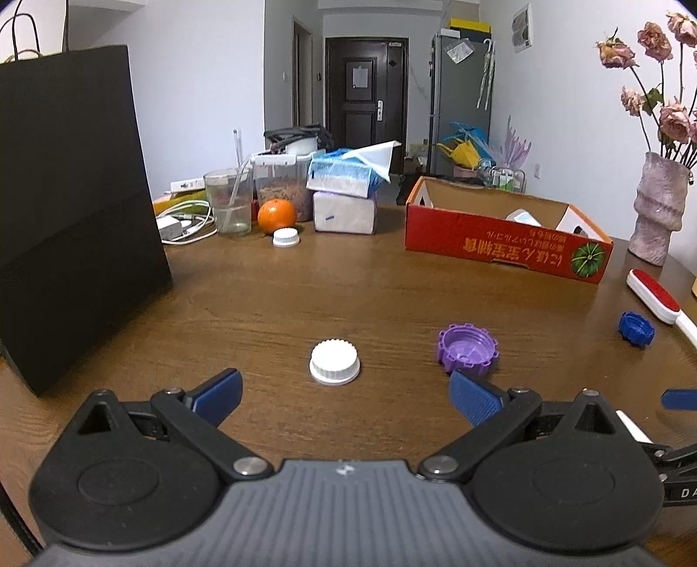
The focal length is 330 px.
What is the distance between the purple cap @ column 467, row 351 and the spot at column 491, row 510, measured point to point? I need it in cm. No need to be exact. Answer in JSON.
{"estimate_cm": 25}

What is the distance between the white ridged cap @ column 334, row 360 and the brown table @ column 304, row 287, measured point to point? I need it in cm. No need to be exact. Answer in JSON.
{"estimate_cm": 15}

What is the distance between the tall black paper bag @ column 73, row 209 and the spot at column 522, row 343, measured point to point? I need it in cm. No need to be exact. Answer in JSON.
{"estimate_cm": 48}

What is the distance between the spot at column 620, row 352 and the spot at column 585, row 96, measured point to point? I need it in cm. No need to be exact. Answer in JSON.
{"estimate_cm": 146}

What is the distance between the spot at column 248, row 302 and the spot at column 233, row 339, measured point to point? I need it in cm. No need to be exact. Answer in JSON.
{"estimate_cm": 7}

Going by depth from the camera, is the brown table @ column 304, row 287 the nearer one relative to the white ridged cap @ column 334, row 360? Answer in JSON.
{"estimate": false}

